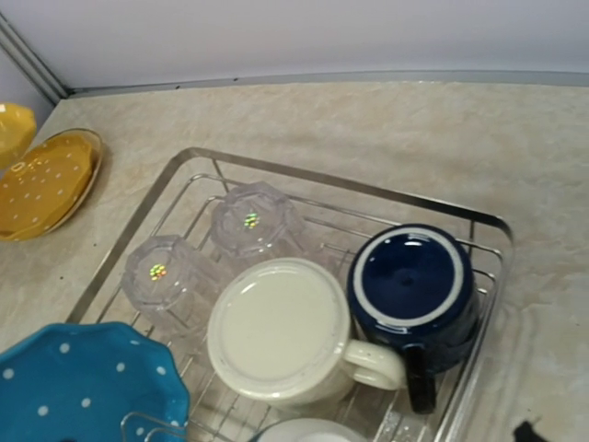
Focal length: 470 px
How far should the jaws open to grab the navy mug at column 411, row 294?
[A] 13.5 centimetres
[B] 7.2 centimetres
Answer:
[B]
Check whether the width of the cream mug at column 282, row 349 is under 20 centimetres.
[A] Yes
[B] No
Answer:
[A]
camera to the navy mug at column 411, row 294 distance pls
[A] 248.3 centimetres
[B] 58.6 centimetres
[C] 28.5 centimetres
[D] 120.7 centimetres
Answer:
[C]
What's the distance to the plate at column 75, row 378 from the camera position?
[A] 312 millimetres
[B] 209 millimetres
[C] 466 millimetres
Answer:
[A]
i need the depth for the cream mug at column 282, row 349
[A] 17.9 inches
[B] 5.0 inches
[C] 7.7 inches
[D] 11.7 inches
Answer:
[D]
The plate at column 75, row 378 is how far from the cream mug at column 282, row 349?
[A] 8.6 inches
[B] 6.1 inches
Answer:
[B]
